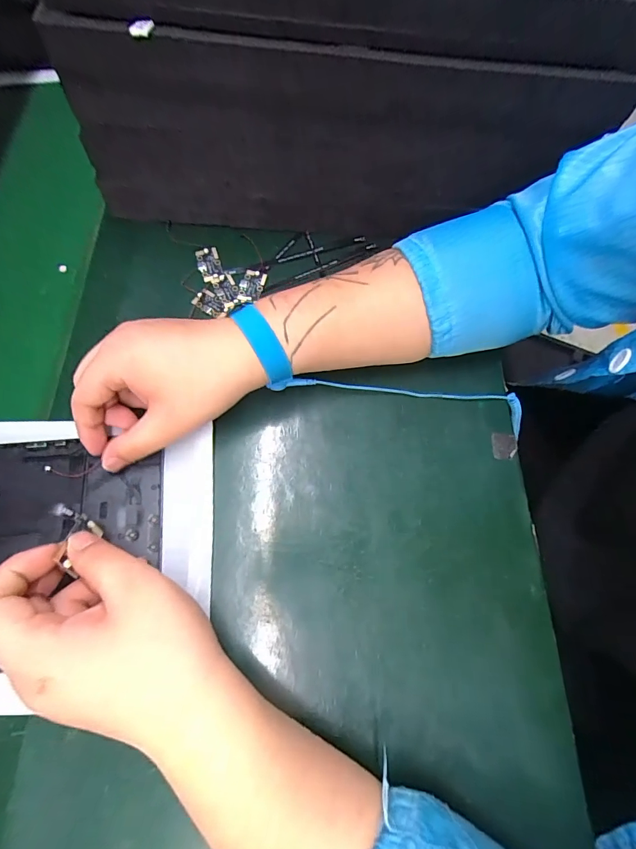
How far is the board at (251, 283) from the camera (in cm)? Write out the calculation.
Opposite edges: (264, 271), (248, 301)
Physical size: about 3.3 cm
Size in the image = sqrt((264 - 248)^2 + (301 - 271)^2) = 34 px
Focal length: about 410 px
Depth = focal length * physical size / size in the image = 410 * 3.3 / 34 = 39.8 cm
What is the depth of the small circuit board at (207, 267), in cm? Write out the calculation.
Opposite edges: (202, 248), (214, 282)
Physical size: about 3.5 cm
Size in the image = sqrt((214 - 202)^2 + (282 - 248)^2) = 36 px
Depth = focal length * physical size / size in the image = 410 * 3.5 / 36 = 39.9 cm
